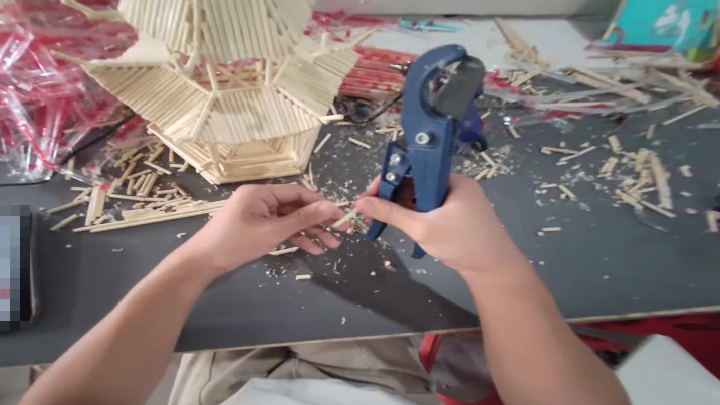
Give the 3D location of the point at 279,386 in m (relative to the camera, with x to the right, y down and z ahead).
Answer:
(-0.080, 0.252, 0.279)

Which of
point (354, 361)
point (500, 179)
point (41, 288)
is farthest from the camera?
point (500, 179)

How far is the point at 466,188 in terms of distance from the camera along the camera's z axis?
25.3 centimetres

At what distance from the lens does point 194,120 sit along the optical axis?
0.826 ft

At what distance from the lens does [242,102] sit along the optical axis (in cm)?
28.0

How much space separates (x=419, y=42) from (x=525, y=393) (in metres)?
0.61

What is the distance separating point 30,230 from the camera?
0.26 meters

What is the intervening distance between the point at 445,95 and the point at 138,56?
0.876 ft

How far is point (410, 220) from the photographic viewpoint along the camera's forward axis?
0.25 meters

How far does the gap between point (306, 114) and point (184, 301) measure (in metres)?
0.23

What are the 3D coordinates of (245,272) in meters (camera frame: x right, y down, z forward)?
(-0.115, 0.093, 0.294)

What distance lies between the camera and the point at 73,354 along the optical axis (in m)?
0.17

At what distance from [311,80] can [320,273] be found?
0.24 m

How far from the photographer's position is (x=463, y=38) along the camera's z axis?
583 mm

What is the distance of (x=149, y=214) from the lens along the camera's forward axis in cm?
30.7

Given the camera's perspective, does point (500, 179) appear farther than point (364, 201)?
Yes

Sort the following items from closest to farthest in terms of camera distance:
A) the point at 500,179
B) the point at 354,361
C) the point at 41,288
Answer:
the point at 41,288 → the point at 354,361 → the point at 500,179

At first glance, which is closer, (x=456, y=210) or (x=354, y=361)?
(x=456, y=210)

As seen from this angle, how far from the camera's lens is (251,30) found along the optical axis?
0.755 feet

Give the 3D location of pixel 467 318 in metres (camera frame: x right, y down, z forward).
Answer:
(0.107, 0.156, 0.318)

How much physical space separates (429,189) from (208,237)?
16.6 cm

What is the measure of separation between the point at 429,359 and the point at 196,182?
2.656 feet
